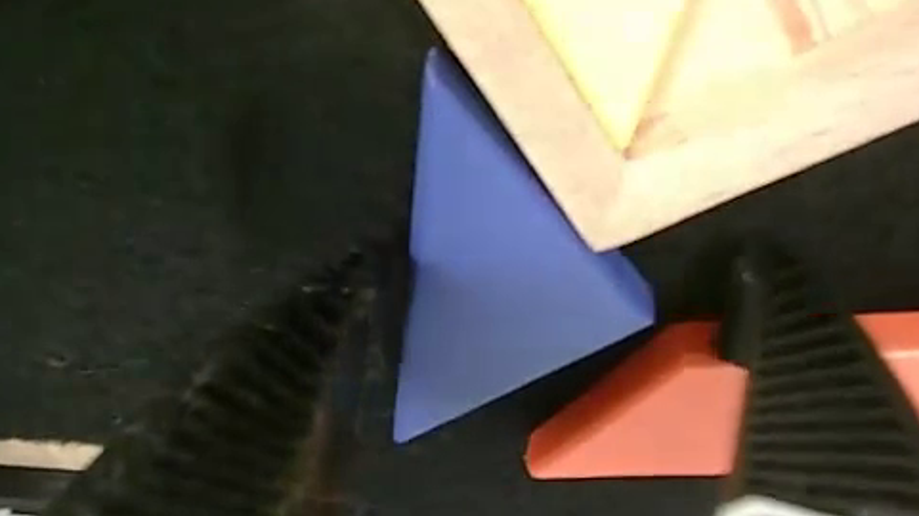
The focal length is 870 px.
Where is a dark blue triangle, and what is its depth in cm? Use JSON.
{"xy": [501, 262], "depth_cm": 11.2}
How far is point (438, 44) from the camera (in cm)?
10.4
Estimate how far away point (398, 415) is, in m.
0.13
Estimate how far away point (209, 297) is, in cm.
12.6
